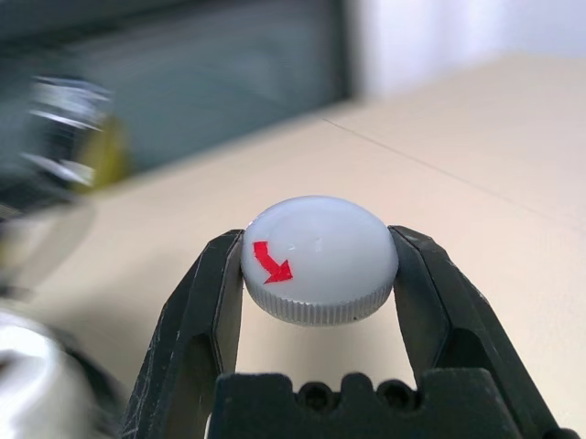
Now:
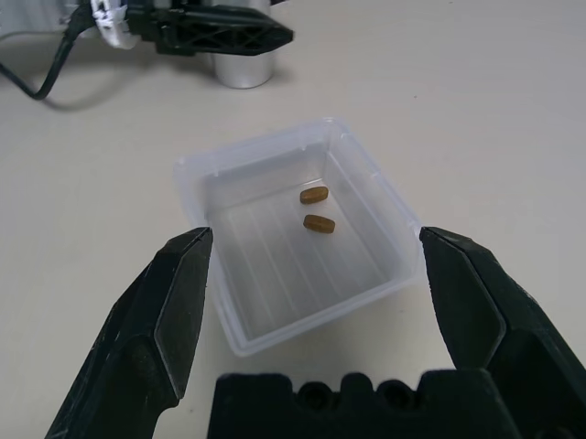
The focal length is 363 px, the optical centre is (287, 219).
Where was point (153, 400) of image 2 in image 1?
on the gripper
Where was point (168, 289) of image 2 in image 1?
on the gripper
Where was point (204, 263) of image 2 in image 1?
on the gripper
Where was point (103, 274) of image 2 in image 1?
out of view
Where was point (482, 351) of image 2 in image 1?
on the gripper
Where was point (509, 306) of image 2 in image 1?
on the gripper
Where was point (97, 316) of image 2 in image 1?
out of view
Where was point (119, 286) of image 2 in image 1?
out of view
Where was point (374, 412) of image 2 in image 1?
on the gripper
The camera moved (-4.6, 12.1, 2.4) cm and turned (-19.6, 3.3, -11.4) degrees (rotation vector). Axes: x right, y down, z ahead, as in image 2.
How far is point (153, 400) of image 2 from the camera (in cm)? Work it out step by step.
In image 1: it moves with the camera, so can't triangulate
Depth ≈ 8.3 cm
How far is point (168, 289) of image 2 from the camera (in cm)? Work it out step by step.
In image 1: it moves with the camera, so can't triangulate
Depth ≈ 9.1 cm
